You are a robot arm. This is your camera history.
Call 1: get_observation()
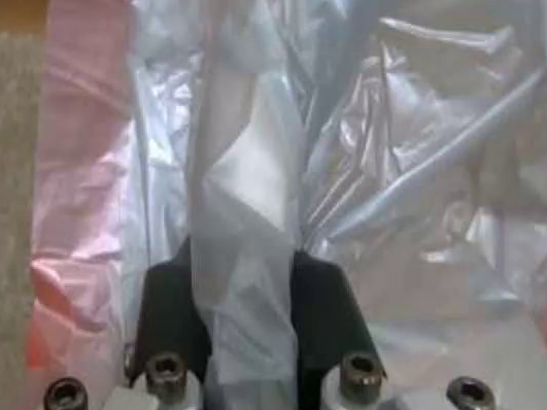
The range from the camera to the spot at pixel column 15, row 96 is 37.7 centimetres.
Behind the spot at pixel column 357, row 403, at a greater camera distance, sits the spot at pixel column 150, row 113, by 4.3 centimetres.
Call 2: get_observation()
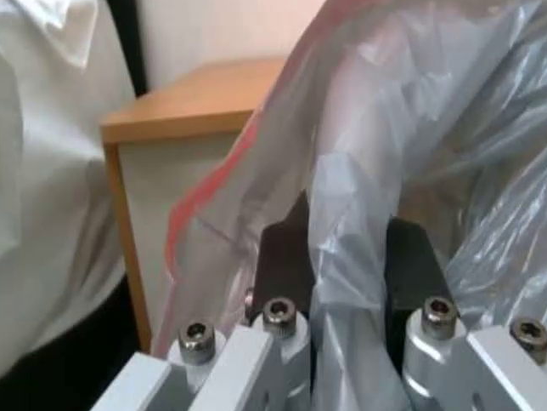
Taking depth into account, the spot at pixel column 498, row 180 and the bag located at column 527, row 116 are 1.8 centimetres apart.
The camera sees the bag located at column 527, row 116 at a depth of 13.6 centimetres.
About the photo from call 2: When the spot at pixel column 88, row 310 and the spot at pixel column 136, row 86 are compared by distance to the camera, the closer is the spot at pixel column 88, row 310.
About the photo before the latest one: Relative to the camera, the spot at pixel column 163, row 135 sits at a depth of 13.7 centimetres.
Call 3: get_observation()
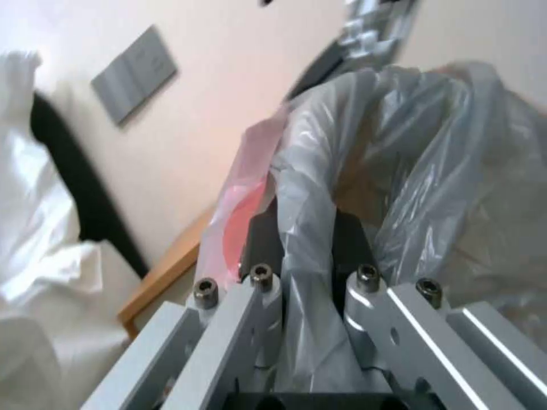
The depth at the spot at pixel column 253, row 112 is 65.8 centimetres.
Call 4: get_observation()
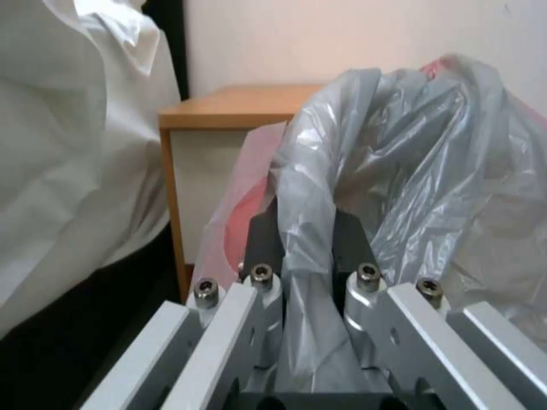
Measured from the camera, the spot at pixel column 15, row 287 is 19.1 centimetres away.
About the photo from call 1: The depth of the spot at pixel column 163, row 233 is 13.0 centimetres.
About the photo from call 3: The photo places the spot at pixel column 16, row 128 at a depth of 53.1 centimetres.
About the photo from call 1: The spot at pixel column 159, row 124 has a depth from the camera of 13.7 centimetres.
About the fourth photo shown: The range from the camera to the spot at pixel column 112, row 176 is 34.5 centimetres.
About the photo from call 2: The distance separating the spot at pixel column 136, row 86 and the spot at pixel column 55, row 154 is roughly 28.4 centimetres.
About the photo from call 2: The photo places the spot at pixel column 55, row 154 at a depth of 39.8 centimetres.
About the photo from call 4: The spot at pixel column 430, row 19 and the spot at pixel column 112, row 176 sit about 61.1 centimetres from each other.
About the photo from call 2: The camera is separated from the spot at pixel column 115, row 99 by 54.9 centimetres.
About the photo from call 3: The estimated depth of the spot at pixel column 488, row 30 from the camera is 67.4 centimetres.
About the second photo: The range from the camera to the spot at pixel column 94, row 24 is 47.0 centimetres.
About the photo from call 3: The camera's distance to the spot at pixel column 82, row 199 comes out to 58.6 centimetres.
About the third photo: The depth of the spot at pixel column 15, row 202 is 47.5 centimetres.
